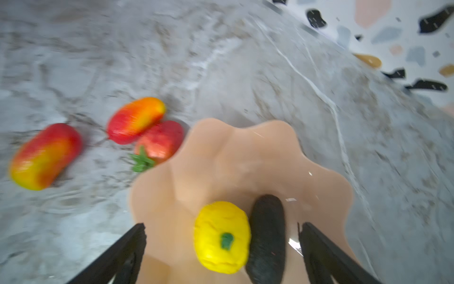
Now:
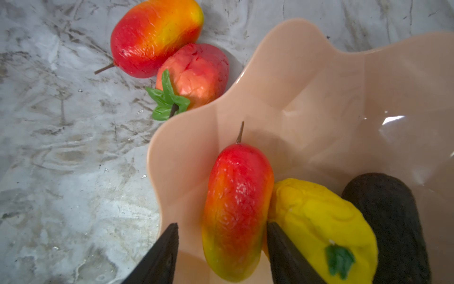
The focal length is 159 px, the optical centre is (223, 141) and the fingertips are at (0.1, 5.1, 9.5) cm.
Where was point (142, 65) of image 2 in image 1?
[126, 139]
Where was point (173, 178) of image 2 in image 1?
[146, 207]
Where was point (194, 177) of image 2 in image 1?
[159, 204]
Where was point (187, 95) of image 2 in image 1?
[153, 157]
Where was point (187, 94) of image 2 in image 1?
[153, 157]
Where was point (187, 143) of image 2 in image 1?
[154, 186]
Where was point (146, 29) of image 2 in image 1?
[129, 119]
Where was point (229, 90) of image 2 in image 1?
[178, 154]
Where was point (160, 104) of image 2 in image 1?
[137, 162]
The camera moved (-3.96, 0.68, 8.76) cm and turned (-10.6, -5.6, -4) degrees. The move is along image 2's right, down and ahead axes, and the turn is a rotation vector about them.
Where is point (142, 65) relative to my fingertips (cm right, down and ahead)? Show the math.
Same point in image 1: (126, 139)
Lens distortion: small, but non-square pixels can throw off triangulation
Estimated depth ~ 12.9 cm
Right of the camera ~ -6.6 cm
Down from the camera ~ -5.7 cm
From the fingertips = (right, down, depth) - fingertips = (-6.6, -5.7, 12.9) - (0.1, 5.1, 9.5) = (-6.7, -10.8, 3.4) cm
Would the fingertips close on that exact spot? no
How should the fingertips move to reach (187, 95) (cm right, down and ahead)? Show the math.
Same point in image 1: (153, 157)
Lens distortion: small, but non-square pixels can throw off triangulation
Estimated depth ~ 11.2 cm
Right of the camera ~ -2.6 cm
Down from the camera ~ -3.0 cm
From the fingertips = (right, down, depth) - fingertips = (-2.6, -3.0, 11.2) - (0.1, 5.1, 9.5) = (-2.7, -8.1, 1.7) cm
Would the fingertips close on that exact spot? no
